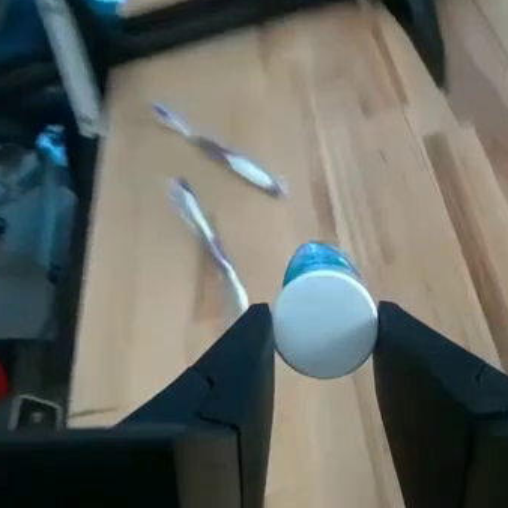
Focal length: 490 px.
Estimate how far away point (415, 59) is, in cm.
47.7
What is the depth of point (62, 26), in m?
0.519
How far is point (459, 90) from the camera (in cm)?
44.3
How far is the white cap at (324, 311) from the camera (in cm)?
10.2
